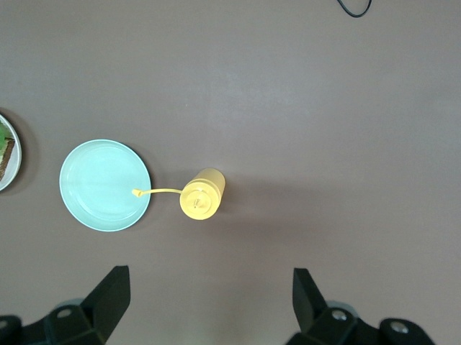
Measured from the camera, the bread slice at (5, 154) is 60 cm away.
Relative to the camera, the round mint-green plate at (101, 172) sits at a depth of 60 cm.
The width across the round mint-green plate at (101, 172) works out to 19 cm.
